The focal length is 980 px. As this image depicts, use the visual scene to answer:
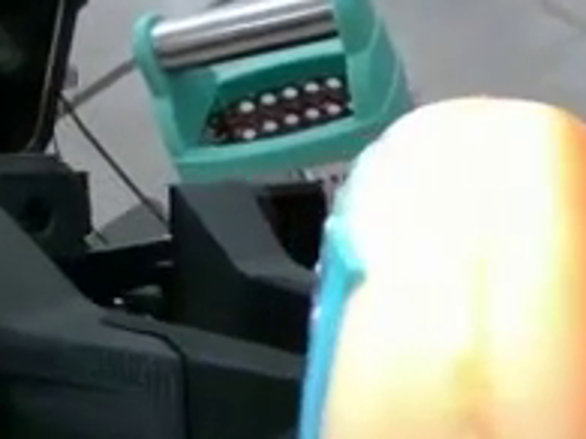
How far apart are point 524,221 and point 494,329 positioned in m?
0.012

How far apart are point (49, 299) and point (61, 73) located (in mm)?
76

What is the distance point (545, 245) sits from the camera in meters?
0.084

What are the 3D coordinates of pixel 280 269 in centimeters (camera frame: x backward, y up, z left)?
(-16.6, -0.9, 0.2)

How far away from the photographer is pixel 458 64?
255.4 centimetres

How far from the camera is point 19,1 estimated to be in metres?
0.181

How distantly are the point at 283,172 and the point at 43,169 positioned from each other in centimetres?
28.4

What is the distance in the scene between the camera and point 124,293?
18.4 centimetres

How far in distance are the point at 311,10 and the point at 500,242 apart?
38.3cm

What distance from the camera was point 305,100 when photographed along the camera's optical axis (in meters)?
0.471

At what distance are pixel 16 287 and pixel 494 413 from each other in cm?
7.3

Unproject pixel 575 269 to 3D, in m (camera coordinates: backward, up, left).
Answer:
(-0.083, -0.004, -0.025)

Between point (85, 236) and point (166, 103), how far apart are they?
0.989 ft

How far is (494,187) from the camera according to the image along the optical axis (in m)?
0.090

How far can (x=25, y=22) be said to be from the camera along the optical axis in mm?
183

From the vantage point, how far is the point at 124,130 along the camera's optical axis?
9.061 feet

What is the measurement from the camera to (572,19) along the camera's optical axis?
2530 millimetres

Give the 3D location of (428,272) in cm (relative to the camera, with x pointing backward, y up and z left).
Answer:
(-8.4, -0.5, -1.2)
